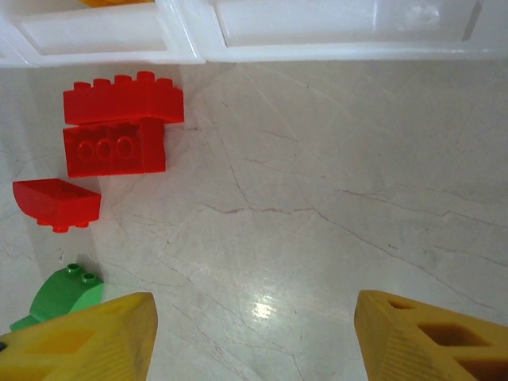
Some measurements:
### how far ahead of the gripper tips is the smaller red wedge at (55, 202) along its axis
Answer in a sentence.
The forward distance from the fingertips along the tool axis to the smaller red wedge at (55, 202) is 0.103 m.

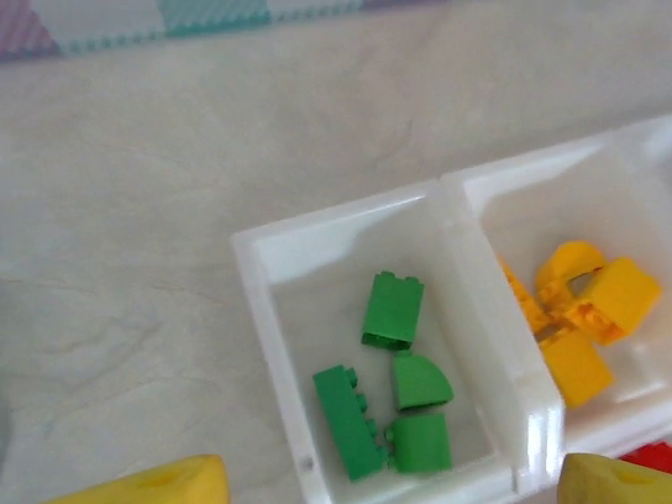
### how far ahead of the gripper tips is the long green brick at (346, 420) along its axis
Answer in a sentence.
The forward distance from the fingertips along the tool axis to the long green brick at (346, 420) is 0.147 m.

